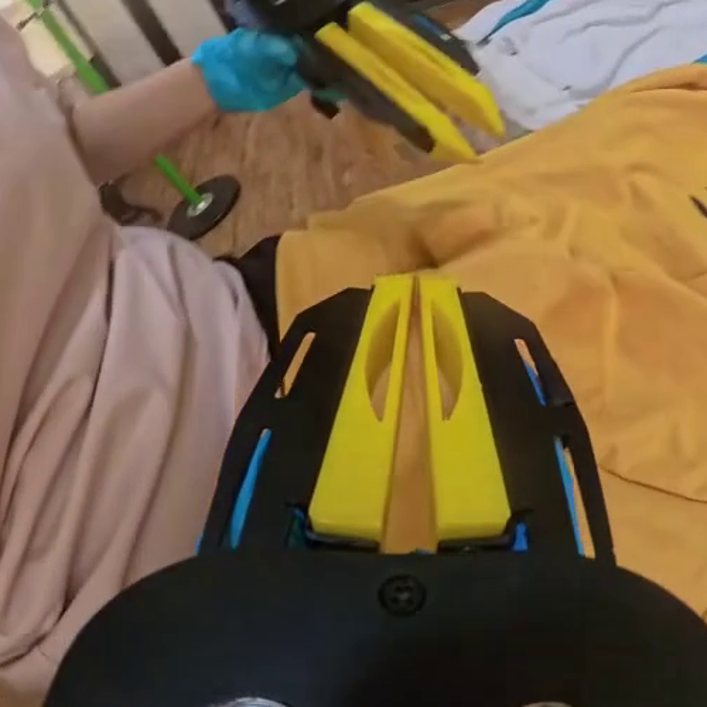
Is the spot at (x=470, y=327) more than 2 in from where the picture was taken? Yes
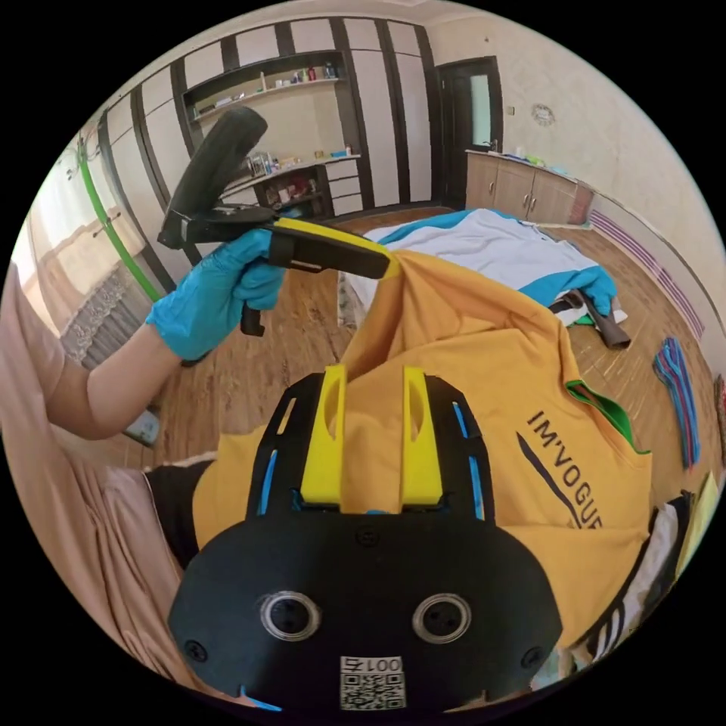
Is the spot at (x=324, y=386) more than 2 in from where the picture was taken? Yes
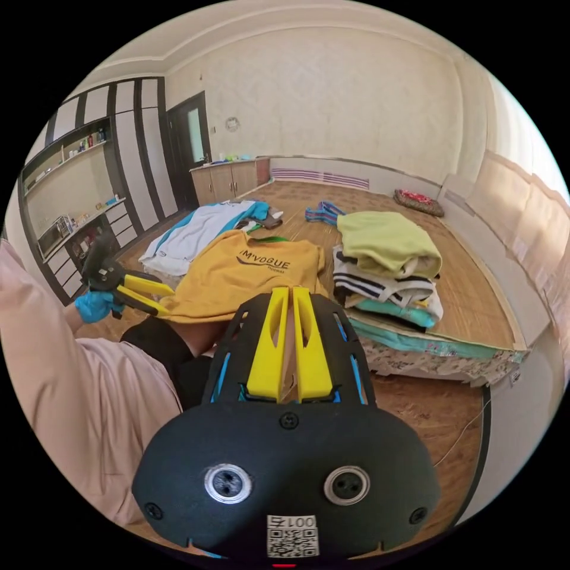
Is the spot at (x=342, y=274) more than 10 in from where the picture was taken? Yes
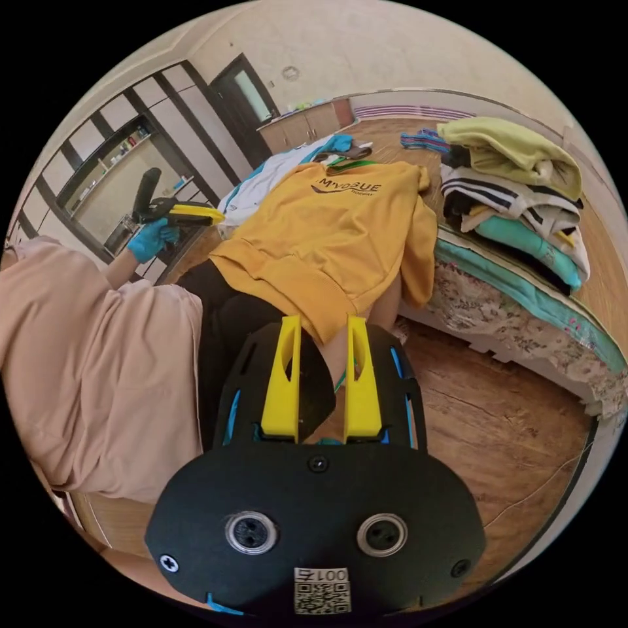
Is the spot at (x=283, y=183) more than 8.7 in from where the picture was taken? Yes
